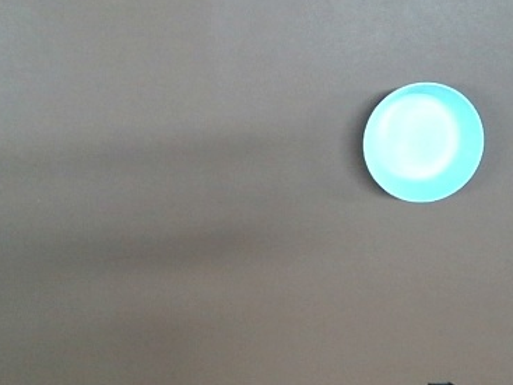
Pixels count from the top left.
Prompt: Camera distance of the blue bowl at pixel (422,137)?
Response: 58.1 cm

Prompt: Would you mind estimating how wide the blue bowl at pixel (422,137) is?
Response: 12.3 cm

